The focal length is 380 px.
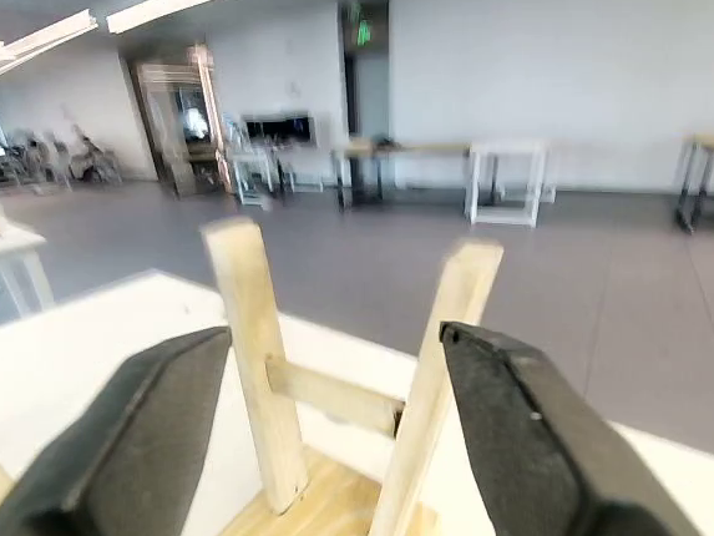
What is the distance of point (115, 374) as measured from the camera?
0.068 m

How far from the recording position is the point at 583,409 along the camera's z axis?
0.203ft

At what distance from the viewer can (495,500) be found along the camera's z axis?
0.070 m

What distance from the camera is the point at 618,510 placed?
0.160ft

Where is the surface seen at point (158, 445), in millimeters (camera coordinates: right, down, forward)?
(-35, 31, 64)

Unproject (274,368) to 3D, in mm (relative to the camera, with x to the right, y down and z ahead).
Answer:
(-46, 56, 205)

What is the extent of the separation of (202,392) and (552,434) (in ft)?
0.228

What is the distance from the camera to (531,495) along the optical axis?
2.41 inches

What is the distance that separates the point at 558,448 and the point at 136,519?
0.066m

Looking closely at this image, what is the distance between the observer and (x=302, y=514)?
0.801 feet

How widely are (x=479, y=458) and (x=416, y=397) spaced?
8.5 cm

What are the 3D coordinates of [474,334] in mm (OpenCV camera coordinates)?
(26, 15, 84)

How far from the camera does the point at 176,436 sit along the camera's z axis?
7.0 centimetres

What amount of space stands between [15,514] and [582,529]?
0.075 metres

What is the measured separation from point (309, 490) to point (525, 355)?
0.802ft

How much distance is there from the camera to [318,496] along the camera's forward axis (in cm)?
25.6

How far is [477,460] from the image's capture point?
7.8 centimetres
